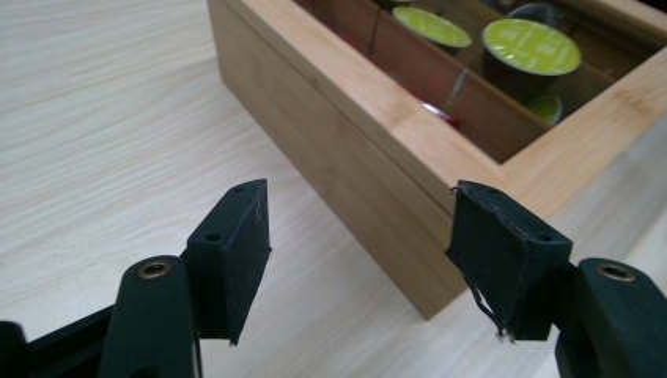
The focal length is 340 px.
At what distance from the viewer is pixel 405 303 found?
18.1 centimetres

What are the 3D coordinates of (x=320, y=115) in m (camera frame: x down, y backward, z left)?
(-0.036, -0.170, 0.007)

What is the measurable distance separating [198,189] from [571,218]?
242mm

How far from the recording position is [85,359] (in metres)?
0.057

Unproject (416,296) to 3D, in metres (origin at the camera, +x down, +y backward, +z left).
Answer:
(0.055, -0.174, -0.042)

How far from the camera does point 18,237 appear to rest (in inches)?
7.19

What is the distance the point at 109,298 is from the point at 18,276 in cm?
4.8

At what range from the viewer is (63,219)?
0.627 feet

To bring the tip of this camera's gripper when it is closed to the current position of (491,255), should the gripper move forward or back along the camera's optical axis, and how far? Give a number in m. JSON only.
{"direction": "back", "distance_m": 0.033}

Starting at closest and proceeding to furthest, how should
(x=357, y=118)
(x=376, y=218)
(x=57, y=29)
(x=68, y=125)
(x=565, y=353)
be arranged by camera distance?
(x=565, y=353) < (x=357, y=118) < (x=376, y=218) < (x=68, y=125) < (x=57, y=29)

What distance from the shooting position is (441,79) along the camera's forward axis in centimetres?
19.6

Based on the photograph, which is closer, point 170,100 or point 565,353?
point 565,353

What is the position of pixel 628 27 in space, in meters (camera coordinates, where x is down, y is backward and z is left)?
(-0.105, -0.221, -0.192)

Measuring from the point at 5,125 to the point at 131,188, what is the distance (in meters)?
0.106

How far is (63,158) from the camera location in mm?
215

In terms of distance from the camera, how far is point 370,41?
22.8 cm

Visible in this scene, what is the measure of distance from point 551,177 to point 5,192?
11.06 inches

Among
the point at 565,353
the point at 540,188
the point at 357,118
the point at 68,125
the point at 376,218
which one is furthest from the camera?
the point at 68,125

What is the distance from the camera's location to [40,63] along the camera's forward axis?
10.41 inches

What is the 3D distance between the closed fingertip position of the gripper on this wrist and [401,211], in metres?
0.041

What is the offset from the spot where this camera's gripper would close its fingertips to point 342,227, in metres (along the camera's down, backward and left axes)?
(0.016, -0.091, 0.004)

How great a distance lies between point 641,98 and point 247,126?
224 millimetres

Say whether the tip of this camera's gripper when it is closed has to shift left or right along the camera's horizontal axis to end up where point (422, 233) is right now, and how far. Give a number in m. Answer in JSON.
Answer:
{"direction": "right", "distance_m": 0.028}

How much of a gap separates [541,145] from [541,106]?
8.6 cm

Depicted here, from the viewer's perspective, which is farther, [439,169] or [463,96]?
[463,96]

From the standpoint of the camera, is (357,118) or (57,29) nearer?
(357,118)

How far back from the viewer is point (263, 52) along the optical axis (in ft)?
0.620
